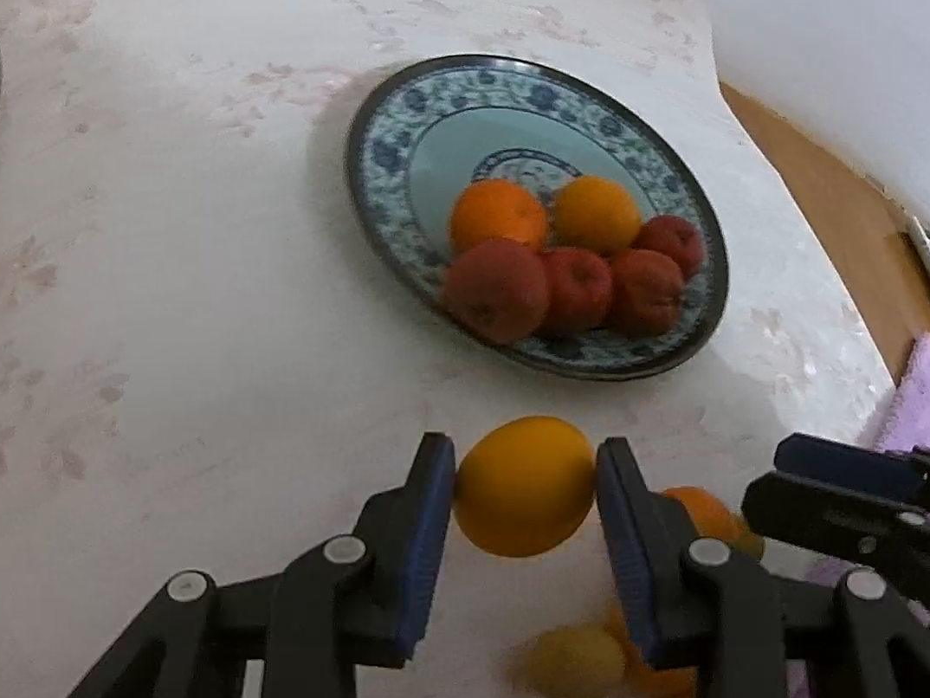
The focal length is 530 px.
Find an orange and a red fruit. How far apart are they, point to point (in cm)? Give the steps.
Orange: at (491, 208), depth ≈ 17.9 cm
Red fruit: at (578, 274), depth ≈ 18.0 cm
Offset across the image ≈ 3.7 cm
Depth offset = 18.0 − 17.9 = 0.1 cm
Straight-line distance = √(offset across the image² + depth offset²) = √(3.7² + 0.1²) = 3.7 cm
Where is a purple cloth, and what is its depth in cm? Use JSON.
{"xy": [929, 416], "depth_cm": 28.3}
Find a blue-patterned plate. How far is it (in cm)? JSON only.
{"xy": [453, 122], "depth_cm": 23.5}
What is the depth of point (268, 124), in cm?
20.1
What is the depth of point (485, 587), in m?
0.15
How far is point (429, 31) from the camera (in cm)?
27.8
